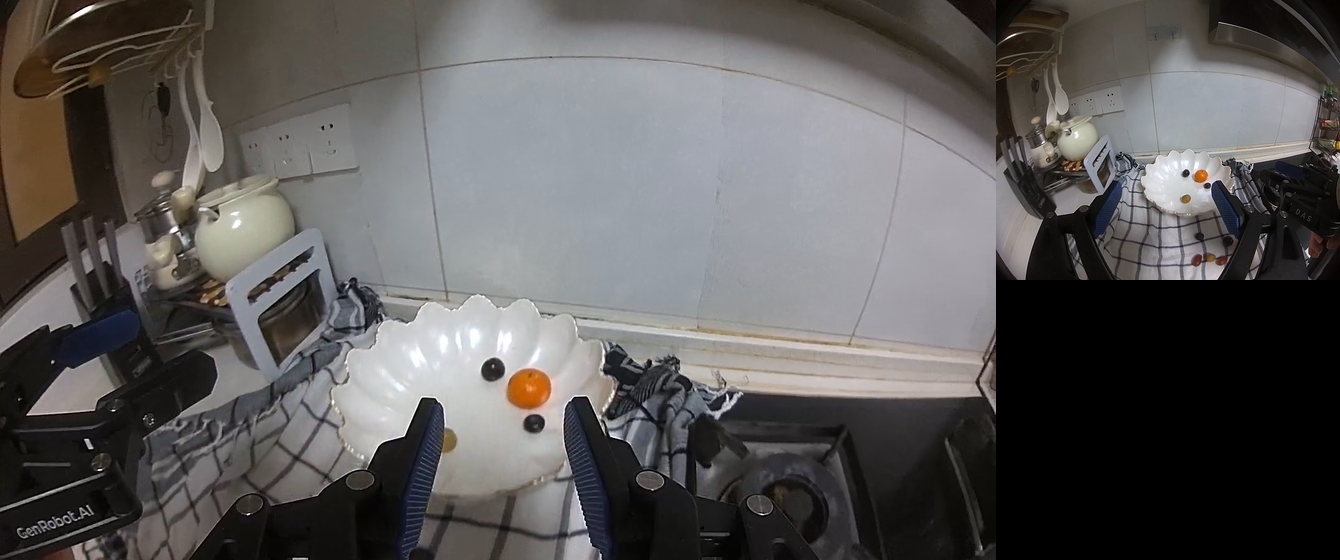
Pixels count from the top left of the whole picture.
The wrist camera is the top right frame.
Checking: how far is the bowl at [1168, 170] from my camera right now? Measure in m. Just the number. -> 0.476
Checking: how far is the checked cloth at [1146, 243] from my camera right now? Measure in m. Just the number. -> 0.264
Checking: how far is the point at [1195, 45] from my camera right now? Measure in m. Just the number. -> 0.333
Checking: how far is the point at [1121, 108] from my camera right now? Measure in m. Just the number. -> 0.441
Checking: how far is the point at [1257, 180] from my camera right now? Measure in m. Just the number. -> 0.391
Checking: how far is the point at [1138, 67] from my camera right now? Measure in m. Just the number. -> 0.376
